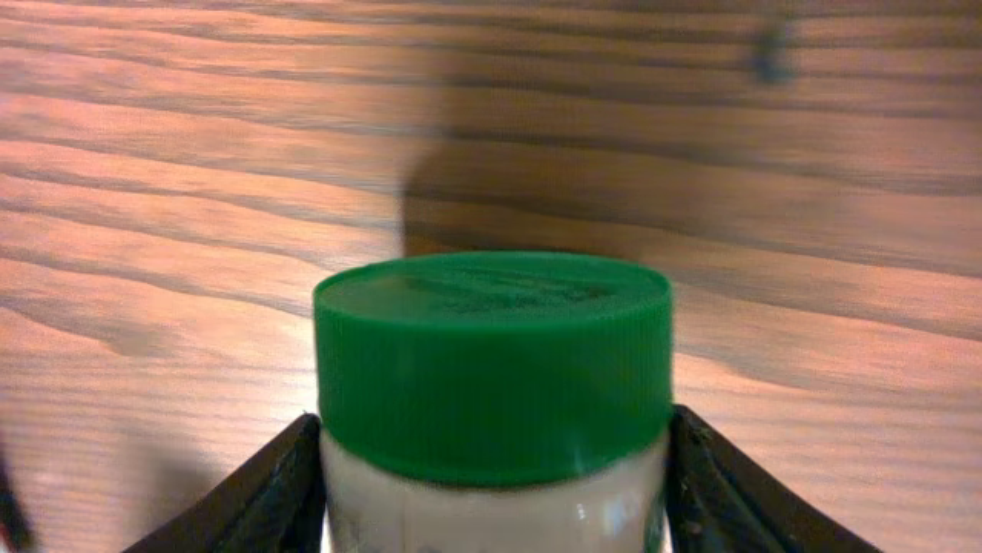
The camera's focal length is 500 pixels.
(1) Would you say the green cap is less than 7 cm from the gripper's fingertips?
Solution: yep
